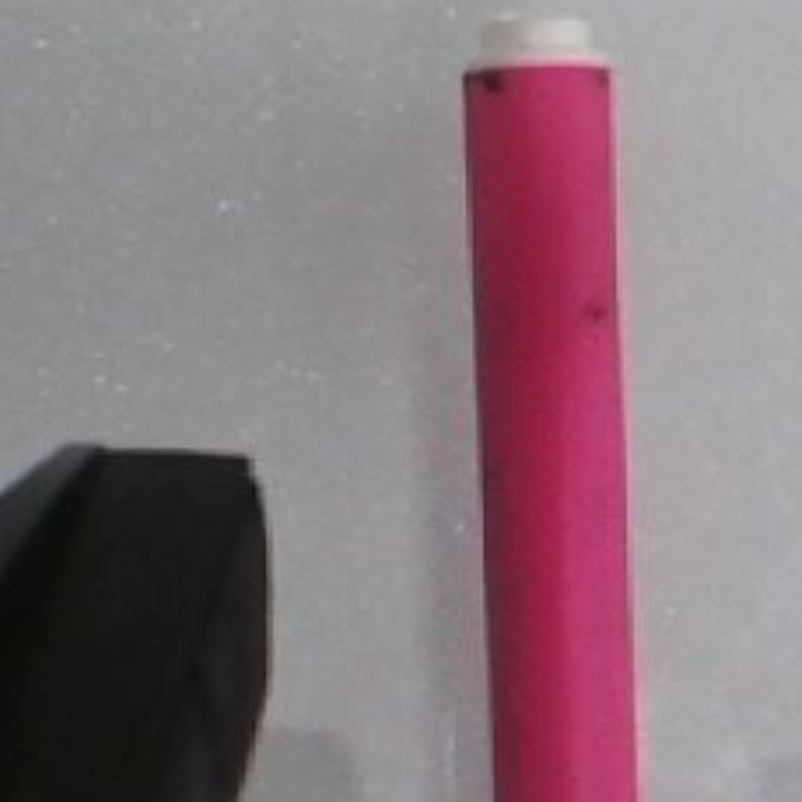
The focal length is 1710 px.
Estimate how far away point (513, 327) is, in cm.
17.2
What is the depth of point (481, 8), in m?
0.187
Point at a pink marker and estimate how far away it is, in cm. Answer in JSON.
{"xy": [541, 89], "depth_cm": 17.0}
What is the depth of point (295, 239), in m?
0.184
